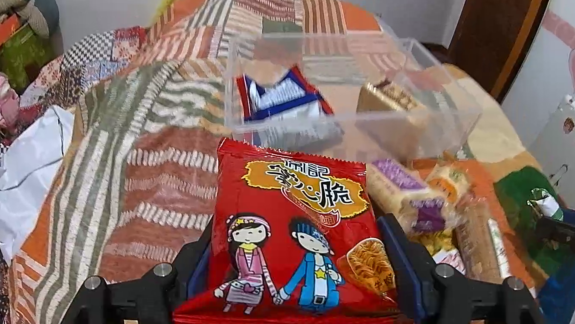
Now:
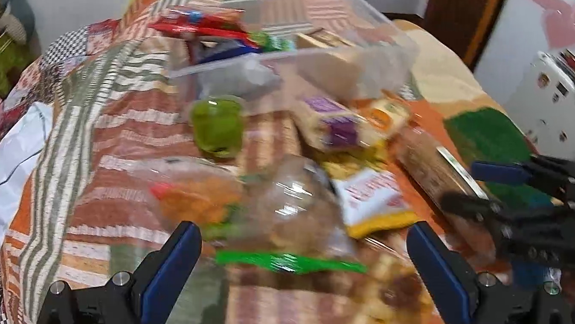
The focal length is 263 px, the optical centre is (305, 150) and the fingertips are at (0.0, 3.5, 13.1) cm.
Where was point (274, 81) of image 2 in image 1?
[336, 134]
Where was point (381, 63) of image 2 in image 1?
[446, 126]
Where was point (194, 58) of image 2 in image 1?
[250, 103]
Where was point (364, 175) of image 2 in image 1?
[439, 257]
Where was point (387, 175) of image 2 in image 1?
[454, 254]
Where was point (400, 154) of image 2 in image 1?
[461, 226]
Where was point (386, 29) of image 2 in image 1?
[436, 74]
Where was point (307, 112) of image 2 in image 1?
[389, 188]
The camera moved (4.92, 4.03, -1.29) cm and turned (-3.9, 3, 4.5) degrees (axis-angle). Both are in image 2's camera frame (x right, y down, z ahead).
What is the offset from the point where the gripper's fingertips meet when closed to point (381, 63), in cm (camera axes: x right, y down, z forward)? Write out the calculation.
In image 1: (446, 126)
Lens distortion: too large to triangulate
Depth by eye: about 26.2 cm
Right of the camera: about 8.1 cm
Down from the camera: about -9.2 cm
Offset = (right, down, depth) - fingertips = (8.1, -9.2, 26.2) - (0.0, 3.5, 13.1) = (8.1, -12.7, 13.1) cm
Would closing now pinch that exact spot? no
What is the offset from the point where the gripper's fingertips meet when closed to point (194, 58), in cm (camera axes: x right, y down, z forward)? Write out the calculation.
In image 1: (250, 103)
Lens distortion: too large to triangulate
Depth by eye: about 24.3 cm
Right of the camera: about -11.5 cm
Down from the camera: about -9.5 cm
Offset = (right, down, depth) - fingertips = (-11.5, -9.5, 24.3) - (0.0, 3.5, 13.1) = (-11.5, -13.0, 11.2) cm
Would closing now pinch that exact spot? no
